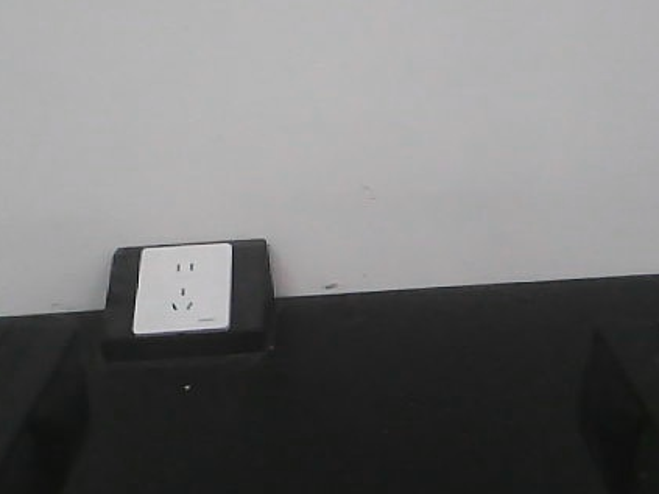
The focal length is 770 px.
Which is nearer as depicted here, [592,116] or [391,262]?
[592,116]

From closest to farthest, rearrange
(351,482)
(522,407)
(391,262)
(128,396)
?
1. (351,482)
2. (522,407)
3. (128,396)
4. (391,262)

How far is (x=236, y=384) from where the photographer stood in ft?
2.179

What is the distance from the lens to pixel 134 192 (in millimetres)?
735

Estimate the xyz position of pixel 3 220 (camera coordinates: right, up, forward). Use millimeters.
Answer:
(-312, 26, 748)

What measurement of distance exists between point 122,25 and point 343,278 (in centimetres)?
32.0

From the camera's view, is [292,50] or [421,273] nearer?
[292,50]

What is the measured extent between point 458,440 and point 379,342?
0.138 meters

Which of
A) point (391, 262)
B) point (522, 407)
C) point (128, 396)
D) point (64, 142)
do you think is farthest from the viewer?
point (391, 262)

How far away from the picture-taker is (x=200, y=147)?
2.346 feet

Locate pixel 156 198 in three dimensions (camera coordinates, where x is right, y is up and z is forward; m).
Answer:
(-0.165, 0.046, 0.738)

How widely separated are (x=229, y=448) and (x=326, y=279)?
227 mm

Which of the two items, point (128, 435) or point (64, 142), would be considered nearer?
point (128, 435)

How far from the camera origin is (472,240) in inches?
29.90

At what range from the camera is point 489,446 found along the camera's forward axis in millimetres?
579

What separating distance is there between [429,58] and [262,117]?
161 millimetres

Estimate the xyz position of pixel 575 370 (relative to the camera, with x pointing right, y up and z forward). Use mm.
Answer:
(203, -101, 650)

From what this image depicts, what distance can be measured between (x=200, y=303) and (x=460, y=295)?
25.0 centimetres

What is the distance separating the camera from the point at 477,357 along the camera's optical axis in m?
0.671

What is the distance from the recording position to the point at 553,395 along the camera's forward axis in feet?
2.041

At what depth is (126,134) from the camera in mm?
710

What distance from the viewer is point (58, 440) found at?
4.32 inches

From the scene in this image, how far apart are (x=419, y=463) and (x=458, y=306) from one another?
0.676 ft
